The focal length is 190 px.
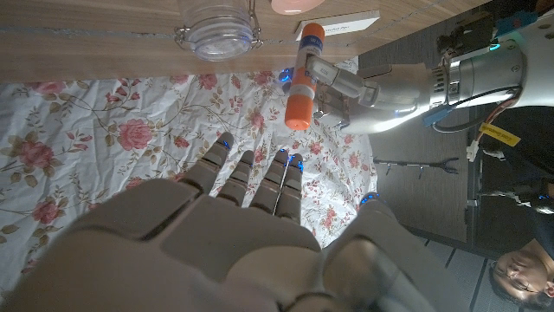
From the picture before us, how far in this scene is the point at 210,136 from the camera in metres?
0.657

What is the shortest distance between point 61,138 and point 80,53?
0.789 ft

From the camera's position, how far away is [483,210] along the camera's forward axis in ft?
4.921

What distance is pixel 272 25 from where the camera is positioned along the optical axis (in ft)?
1.325

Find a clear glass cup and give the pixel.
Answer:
(217, 30)

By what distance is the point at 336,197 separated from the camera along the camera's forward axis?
1.010m

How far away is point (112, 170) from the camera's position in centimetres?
52.5

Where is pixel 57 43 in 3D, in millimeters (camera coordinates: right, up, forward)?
(-356, 176, 311)

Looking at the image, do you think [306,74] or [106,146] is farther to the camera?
[106,146]

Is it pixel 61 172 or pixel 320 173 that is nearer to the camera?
pixel 61 172

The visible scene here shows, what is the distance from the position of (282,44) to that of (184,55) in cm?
24.9

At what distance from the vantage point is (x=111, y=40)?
331 millimetres

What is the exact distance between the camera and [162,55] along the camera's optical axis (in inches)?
16.97

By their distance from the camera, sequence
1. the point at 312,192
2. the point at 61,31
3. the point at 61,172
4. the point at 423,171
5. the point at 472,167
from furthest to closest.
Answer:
the point at 423,171 > the point at 472,167 > the point at 312,192 > the point at 61,172 > the point at 61,31

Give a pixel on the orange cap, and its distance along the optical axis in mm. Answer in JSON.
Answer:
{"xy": [296, 111], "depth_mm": 192}

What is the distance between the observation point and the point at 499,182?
138.0 centimetres

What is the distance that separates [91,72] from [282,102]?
1.865 ft

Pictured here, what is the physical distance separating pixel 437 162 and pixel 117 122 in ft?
7.043

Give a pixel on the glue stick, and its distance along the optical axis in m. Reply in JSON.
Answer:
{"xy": [303, 73], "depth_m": 0.199}

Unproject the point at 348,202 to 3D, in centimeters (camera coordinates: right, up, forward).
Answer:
(37.8, -20.3, 107.6)
